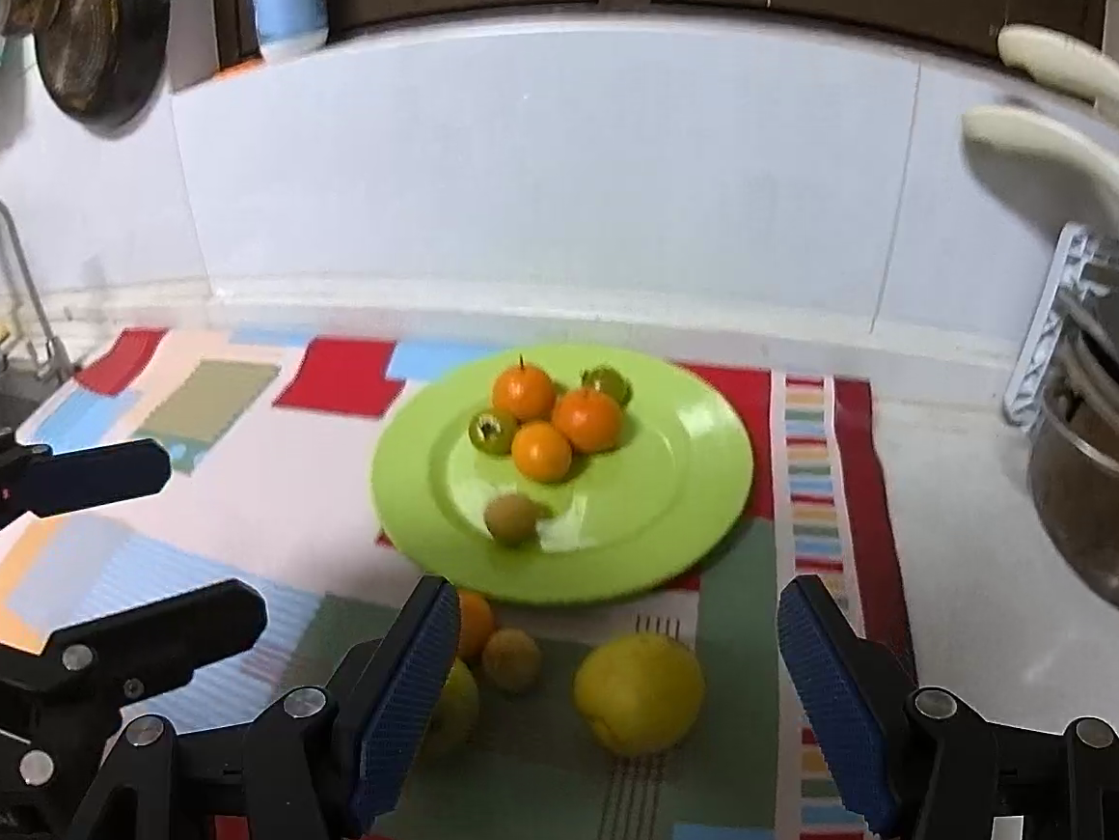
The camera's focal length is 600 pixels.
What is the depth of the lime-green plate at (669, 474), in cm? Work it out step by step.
Real span ≈ 22.0 cm
Edge pixels: (368, 475), (754, 475)
Span in pixels = 754 − 368 = 386 px
Depth = focal length × real span / span in pixels = 600 × 22.0 / 386 = 34.2 cm
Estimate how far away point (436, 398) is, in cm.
38.3
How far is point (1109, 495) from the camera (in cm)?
24.9
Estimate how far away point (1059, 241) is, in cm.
30.6
